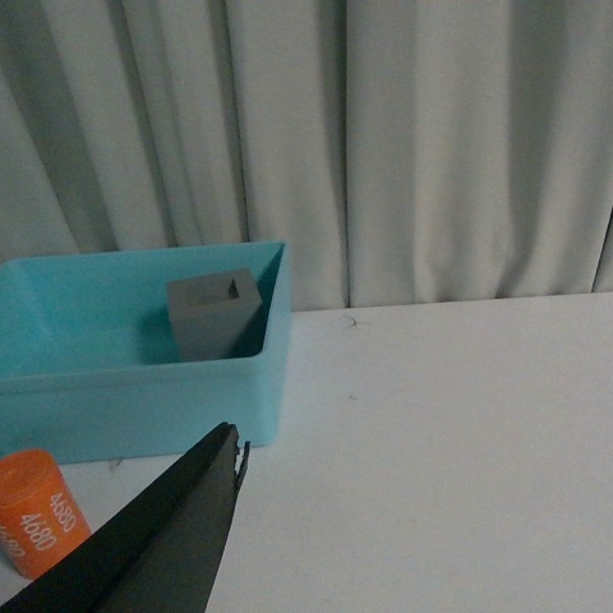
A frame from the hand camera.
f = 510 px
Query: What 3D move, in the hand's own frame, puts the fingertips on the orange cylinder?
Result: Left by 0.232 metres, down by 0.185 metres, forward by 0.138 metres
